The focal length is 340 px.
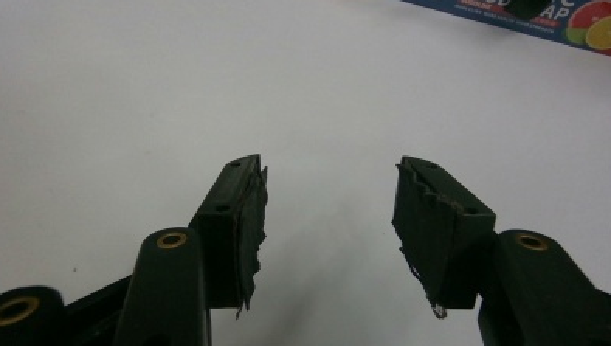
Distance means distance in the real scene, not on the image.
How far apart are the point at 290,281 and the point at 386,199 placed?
6.6cm

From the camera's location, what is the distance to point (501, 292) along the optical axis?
68 millimetres

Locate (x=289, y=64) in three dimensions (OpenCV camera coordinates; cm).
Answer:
(-1.1, -7.4, 22.8)

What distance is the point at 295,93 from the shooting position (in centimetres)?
21.1

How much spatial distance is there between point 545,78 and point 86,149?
1.030ft

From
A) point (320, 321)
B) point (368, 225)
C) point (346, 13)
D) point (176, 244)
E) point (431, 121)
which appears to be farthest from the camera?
point (346, 13)

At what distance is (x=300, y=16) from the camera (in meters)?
0.26

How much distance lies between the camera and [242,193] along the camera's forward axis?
8.4 centimetres

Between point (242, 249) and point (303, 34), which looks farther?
point (303, 34)

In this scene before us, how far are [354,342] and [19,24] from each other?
0.28 metres

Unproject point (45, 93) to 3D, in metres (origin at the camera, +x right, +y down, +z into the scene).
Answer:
(-0.146, -0.045, 0.185)

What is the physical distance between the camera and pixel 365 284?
0.15 metres

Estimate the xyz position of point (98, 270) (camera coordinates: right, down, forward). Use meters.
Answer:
(-0.085, 0.040, 0.135)

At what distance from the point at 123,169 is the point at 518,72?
0.28 m

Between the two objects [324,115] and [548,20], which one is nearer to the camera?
[324,115]

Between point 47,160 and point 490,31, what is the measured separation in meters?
0.33

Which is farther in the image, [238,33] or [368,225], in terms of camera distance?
[238,33]

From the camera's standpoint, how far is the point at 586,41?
0.941 feet

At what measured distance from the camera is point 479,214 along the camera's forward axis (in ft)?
0.24

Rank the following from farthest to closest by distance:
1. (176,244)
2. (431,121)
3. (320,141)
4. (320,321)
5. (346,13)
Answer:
(346,13)
(431,121)
(320,141)
(320,321)
(176,244)

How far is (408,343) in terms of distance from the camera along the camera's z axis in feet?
0.45

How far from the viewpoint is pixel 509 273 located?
0.210 ft

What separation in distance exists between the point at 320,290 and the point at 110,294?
9.3 cm
